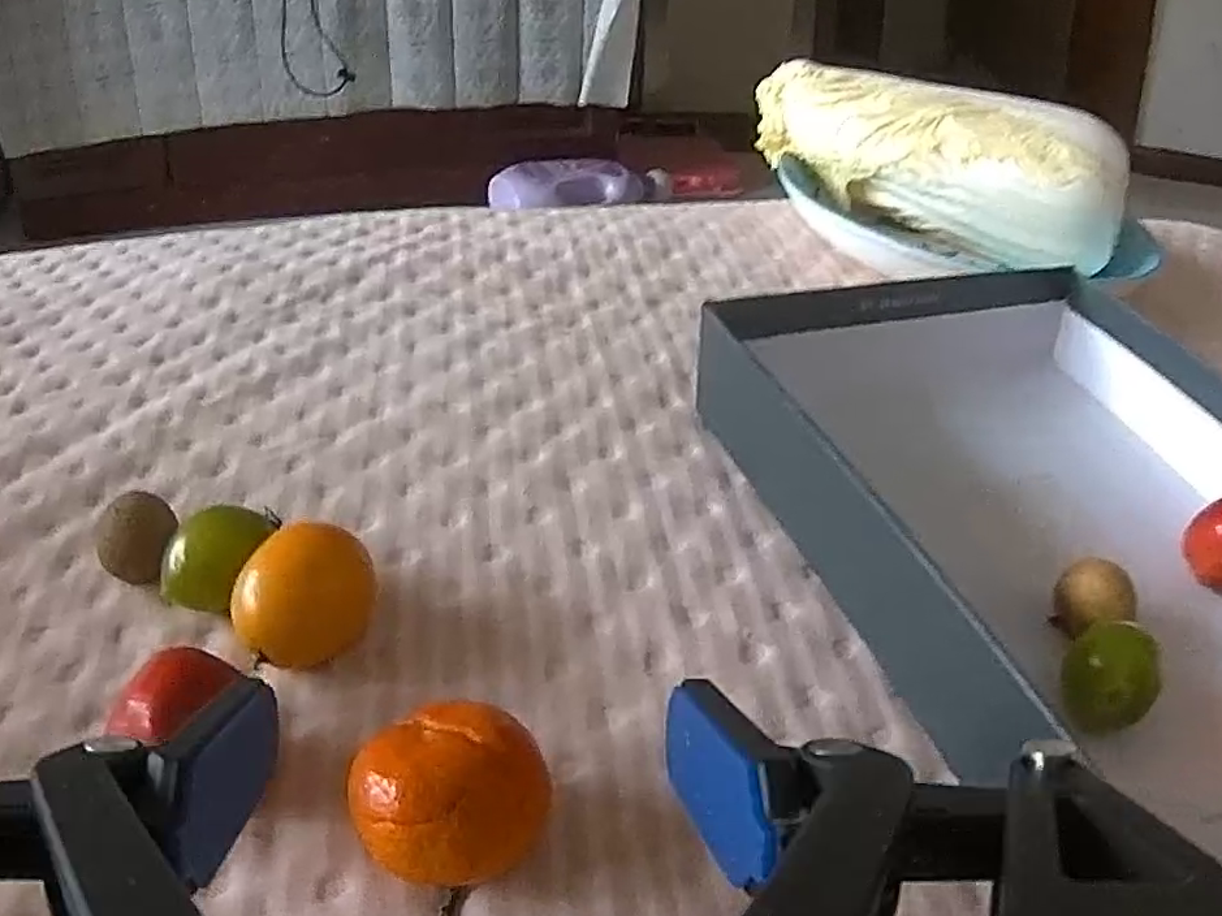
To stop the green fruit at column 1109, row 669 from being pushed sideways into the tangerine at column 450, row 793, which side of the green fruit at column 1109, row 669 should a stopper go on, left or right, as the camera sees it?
left
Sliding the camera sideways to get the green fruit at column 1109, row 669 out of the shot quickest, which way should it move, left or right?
left
